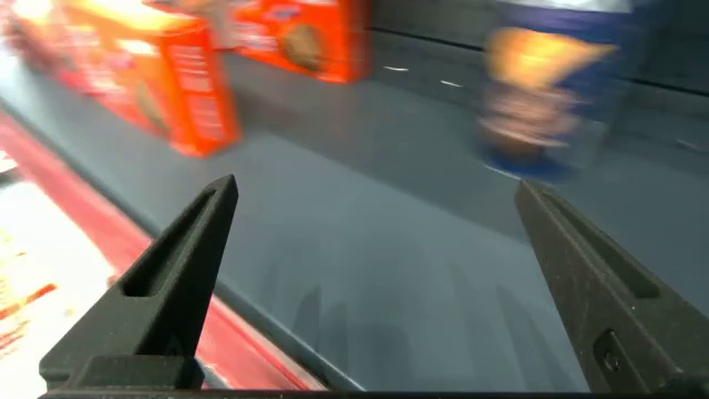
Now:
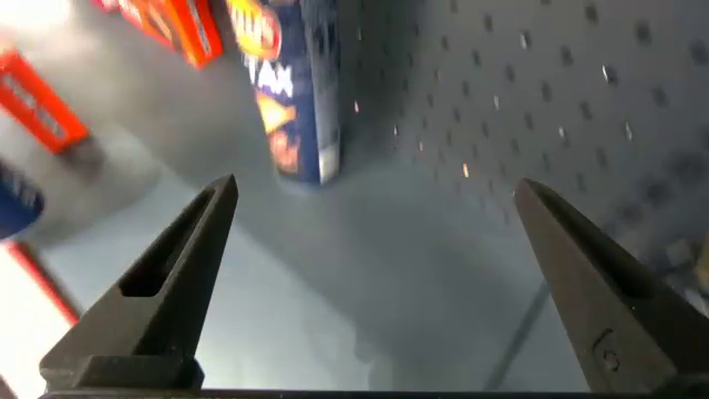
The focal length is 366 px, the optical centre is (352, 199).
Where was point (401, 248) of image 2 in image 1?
[641, 195]
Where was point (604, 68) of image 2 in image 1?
out of view
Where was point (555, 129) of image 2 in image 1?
out of view
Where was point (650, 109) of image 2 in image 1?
out of view
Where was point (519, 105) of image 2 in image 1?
out of view
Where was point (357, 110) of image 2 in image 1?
hidden
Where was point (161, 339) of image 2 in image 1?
on the gripper
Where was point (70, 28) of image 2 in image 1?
hidden
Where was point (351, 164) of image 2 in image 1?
hidden
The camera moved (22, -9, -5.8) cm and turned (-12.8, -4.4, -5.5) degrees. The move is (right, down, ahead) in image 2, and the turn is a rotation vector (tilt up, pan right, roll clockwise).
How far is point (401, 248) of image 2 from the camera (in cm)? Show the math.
Match in image 1: (641, 195)
Lens distortion: small
With the camera's turn undone = (641, 195) rotated by (12.8, 4.4, 5.5) degrees = (699, 141)
Shift in x = 699 − 401 = 298 px
Pixels from centre = 699 − 352 = 347 px
Depth = (focal length × move right − pixels from centre × move ahead) ÷ shift = (366 × 22 − 347 × (-5.8)) ÷ 298 = (8052 − (-2012.6)) ÷ 298 = 10064.6 ÷ 298 = 33.8 cm
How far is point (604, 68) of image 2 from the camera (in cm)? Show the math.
Match in image 1: out of view, so can't triangulate
Depth by eye ≈ 20.8 cm
